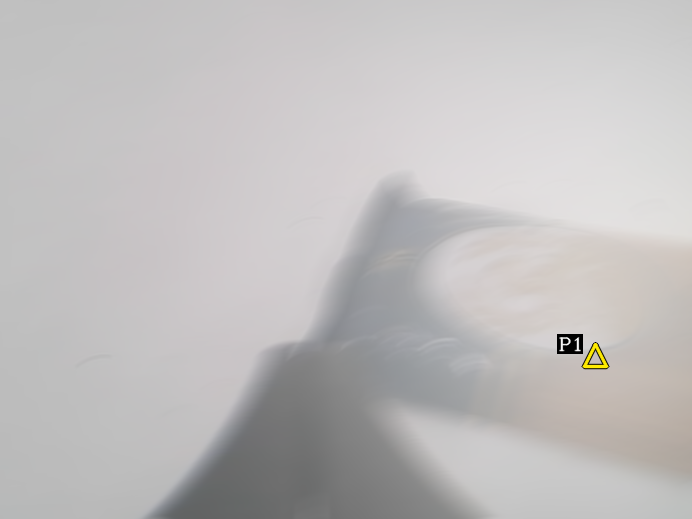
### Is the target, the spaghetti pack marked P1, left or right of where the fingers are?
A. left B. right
B.

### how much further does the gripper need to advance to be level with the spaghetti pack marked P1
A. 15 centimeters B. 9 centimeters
B.

